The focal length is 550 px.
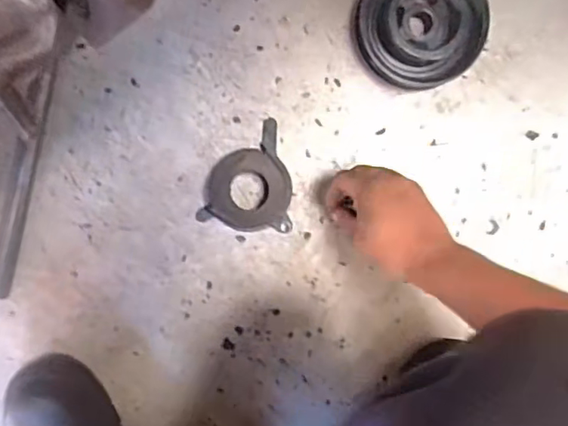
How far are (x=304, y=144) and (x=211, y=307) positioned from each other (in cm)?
21.2

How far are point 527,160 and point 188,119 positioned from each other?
0.384m

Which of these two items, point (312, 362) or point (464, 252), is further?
point (312, 362)

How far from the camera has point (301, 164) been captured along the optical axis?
61.8cm

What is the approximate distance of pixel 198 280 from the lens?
0.624 meters

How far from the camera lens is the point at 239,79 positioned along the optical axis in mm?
610

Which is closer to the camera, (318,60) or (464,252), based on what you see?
(464,252)

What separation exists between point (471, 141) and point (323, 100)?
6.79 inches

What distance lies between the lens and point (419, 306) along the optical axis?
626 mm

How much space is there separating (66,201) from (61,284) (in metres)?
0.093

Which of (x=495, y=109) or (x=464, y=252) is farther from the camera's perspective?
(x=495, y=109)

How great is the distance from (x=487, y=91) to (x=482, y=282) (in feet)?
0.863

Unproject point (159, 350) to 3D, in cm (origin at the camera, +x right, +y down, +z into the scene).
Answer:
(-14.1, 15.6, 62.6)

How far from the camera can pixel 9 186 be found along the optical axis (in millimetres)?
588

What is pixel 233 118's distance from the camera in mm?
614

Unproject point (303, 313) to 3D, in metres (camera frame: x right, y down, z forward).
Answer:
(0.022, 0.114, 0.631)

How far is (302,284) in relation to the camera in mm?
628

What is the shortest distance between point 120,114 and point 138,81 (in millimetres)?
41

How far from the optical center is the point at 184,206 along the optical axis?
61.8 centimetres

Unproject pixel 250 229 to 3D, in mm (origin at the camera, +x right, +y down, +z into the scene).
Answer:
(-38, 19, 620)

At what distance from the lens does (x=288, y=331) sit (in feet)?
2.070
